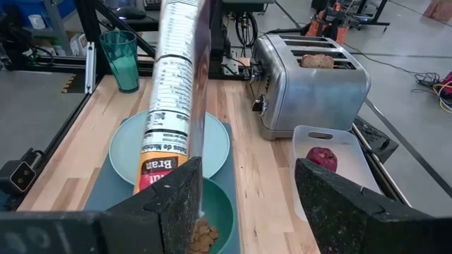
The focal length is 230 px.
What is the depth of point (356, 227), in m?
0.064
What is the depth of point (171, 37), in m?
0.178
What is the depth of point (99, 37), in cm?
68.7
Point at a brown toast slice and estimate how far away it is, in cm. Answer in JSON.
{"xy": [318, 61], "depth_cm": 52.2}
